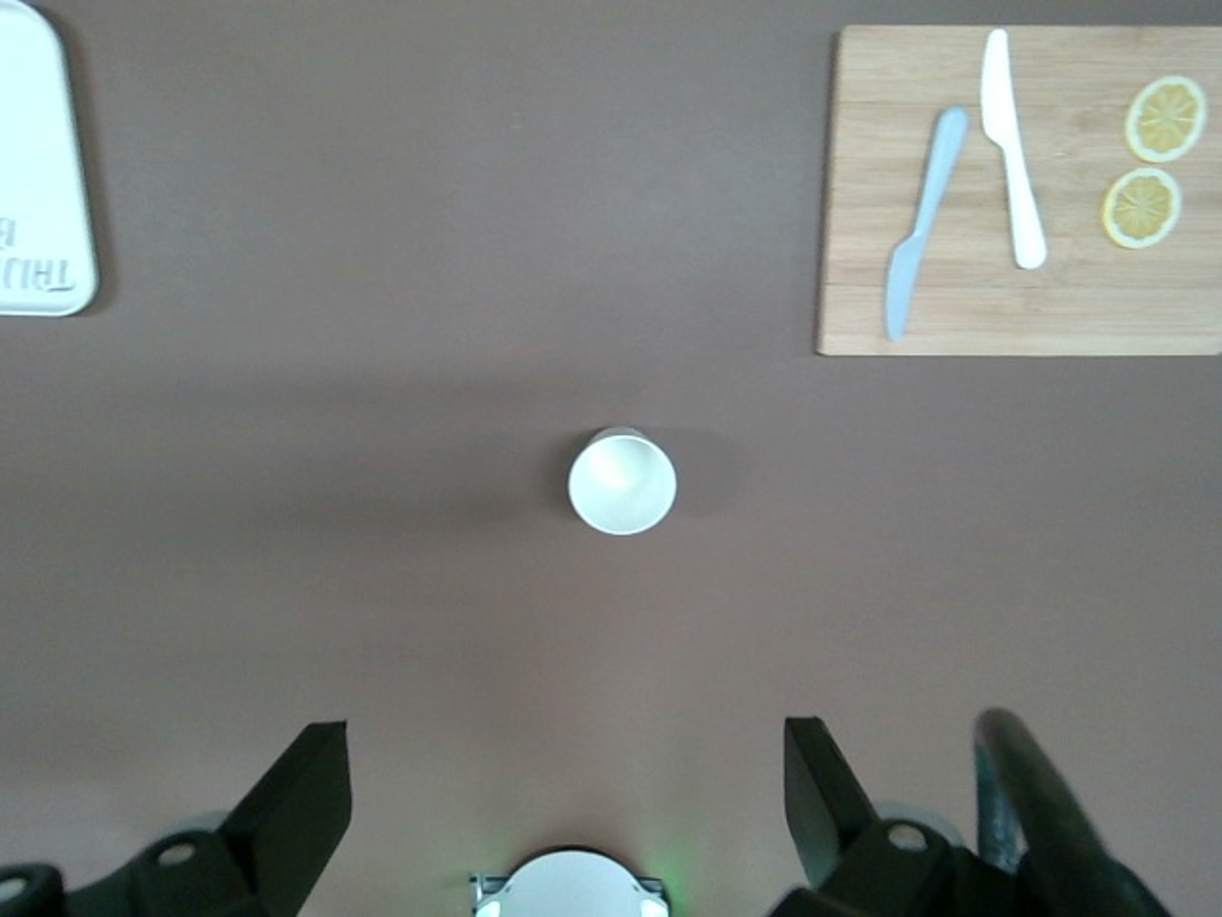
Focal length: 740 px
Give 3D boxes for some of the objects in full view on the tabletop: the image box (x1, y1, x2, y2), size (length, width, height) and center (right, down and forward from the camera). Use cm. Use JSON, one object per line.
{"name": "white cup", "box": [569, 428, 678, 535], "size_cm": [7.4, 7.2, 7.1], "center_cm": [0.9, 1.5, 58.9]}

